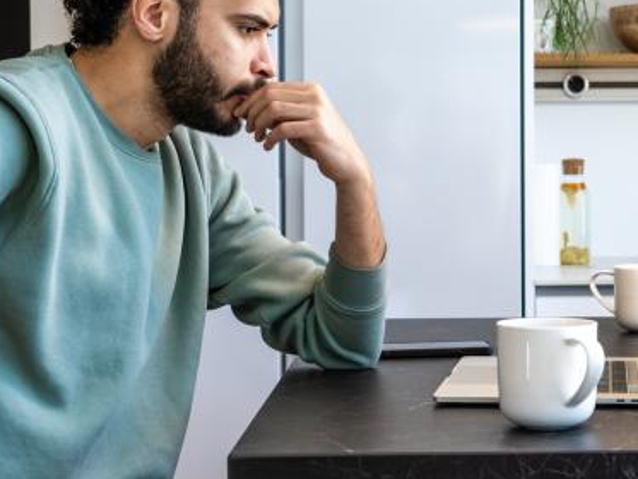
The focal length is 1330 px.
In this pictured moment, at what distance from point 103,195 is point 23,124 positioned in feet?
0.47

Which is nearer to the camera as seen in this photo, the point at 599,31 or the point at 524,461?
the point at 524,461

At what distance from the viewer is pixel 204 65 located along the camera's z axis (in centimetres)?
154

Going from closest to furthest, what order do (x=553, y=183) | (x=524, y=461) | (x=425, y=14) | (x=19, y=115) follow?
(x=524, y=461), (x=19, y=115), (x=425, y=14), (x=553, y=183)

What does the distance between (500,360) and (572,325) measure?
0.07m

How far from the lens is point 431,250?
290 cm

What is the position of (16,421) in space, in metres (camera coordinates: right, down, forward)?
(-0.30, 0.18, 1.39)

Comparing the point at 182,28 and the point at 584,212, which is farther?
the point at 584,212

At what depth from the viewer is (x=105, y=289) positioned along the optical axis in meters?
1.46

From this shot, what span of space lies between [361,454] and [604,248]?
9.84 feet

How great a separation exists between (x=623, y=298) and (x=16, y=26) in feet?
13.4

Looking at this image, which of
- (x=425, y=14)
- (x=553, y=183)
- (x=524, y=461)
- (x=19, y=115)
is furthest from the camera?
(x=553, y=183)

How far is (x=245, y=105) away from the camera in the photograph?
1549 millimetres

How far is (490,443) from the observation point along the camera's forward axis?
3.59 feet

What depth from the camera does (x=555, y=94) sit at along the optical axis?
3.86 m

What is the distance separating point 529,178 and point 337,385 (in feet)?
4.93

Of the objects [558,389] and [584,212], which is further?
[584,212]

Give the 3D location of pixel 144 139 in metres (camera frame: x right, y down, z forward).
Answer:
(-0.20, -0.11, 1.54)

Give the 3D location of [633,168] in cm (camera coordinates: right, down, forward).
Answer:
(94, -21, 393)

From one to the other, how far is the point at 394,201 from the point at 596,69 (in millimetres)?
1198

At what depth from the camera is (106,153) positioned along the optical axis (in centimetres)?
149

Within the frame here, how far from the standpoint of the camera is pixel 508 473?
1053 millimetres

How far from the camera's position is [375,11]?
2892 mm
